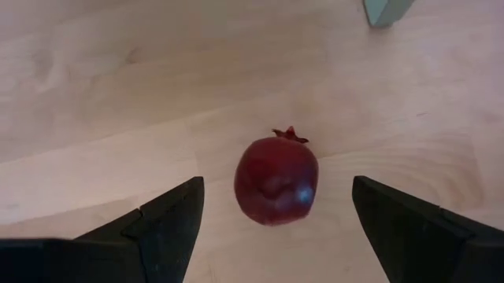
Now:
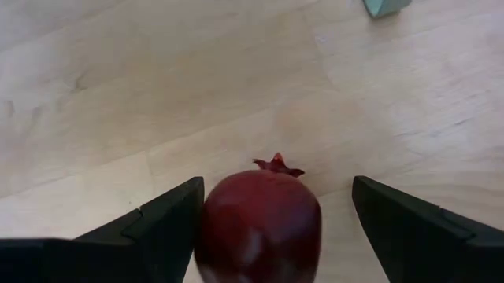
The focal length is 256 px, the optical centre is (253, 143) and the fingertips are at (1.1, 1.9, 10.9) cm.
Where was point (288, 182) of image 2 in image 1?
[298, 147]
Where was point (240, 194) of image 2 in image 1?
[266, 152]
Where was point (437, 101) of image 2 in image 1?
[408, 96]
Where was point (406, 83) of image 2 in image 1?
[388, 81]
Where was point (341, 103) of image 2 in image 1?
[339, 92]
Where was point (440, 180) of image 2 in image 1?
[405, 153]
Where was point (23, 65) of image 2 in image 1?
[80, 37]
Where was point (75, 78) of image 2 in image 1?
[126, 53]
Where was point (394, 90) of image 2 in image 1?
[379, 86]
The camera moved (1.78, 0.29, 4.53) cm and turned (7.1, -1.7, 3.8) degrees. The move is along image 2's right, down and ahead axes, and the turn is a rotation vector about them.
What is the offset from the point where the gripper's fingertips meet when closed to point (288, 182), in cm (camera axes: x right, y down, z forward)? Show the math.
Match in image 1: (298, 147)
Lens distortion: small
Corrected for the turn = (298, 147) rotated by (-7.1, 1.7, -3.8) degrees = (308, 176)
Shift in x = 308 - 288 = 20 px
Pixels from centre = 308 - 253 = 55 px
Depth = (focal length * move right - pixels from centre * move ahead) / shift = (256 * 1.78 - 55 * 4.53) / 20 = (455.68 - 249.15) / 20 = 206.53 / 20 = 10.3 cm
Right of the camera = (x - centre x) * depth / focal length = (288 - 253) * 10.3 / 256 = 1.4 cm
Down from the camera = (y - centre y) * depth / focal length = (182 - 143) * 10.3 / 256 = 1.6 cm
From the fingertips = (right, down, depth) - fingertips = (1.4, 1.6, 10.3) - (1.1, 1.9, 10.9) = (0.3, -0.3, -0.6) cm
If I closed now, would that point be between the fingertips? yes
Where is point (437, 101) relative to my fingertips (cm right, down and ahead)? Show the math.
Match in image 1: (408, 96)
Lens distortion: small
Corrected for the turn = (408, 96) rotated by (-7.1, 1.7, -3.8) degrees = (413, 117)
Shift in x = 413 - 437 = -24 px
Pixels from centre = 413 - 253 = 160 px
Depth = (focal length * move right - pixels from centre * move ahead) / shift = (256 * 1.78 - 160 * 4.53) / (-24) = (455.68 - 724.8) / (-24) = -269.12 / (-24) = 11.2 cm
Right of the camera: about 8.2 cm
Down from the camera: about -1.9 cm
From the fingertips = (right, down, depth) - fingertips = (8.2, -1.9, 11.2) - (1.1, 1.9, 10.9) = (7.1, -3.8, 0.3) cm
If I closed now, would that point be between the fingertips? no
